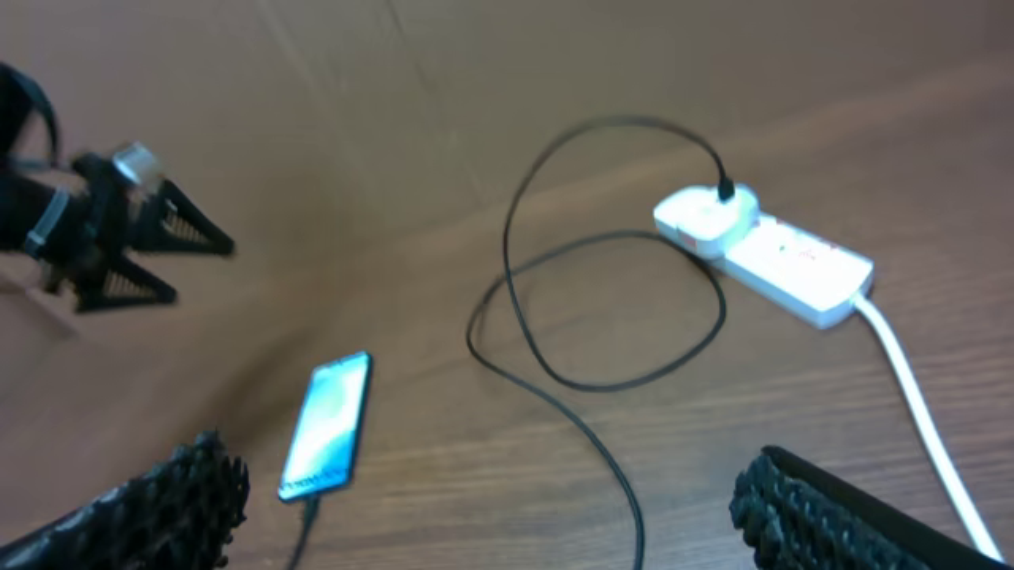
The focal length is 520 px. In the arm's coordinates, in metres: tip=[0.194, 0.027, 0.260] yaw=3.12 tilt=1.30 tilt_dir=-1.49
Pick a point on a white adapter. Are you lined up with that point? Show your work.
White adapter: at (800, 269)
Spot straight below the gripper: below the image
Offset right in the image ≈ 0.159 m
Offset up in the image ≈ 0.268 m
Image right, in the arm's axes = (cos(yaw), sin(yaw)) = (cos(3.12), sin(3.12)) = (-1.000, 0.022)
Image up, in the arm's axes = (-sin(yaw), cos(yaw)) = (-0.022, -1.000)
Move = offset right × image right + offset up × image up = 0.159 × (-1.000, 0.022) + 0.268 × (-0.022, -1.000) = (-0.165, -0.265) m
Goal = tip + move = (0.194, 0.027) + (-0.165, -0.265) = (0.029, -0.238) m
Distance to move = √((-0.165)² + (-0.265)²) = 0.312 m
Lined up (within 0.02 m)? 0.312 ≥ 0.02, so no
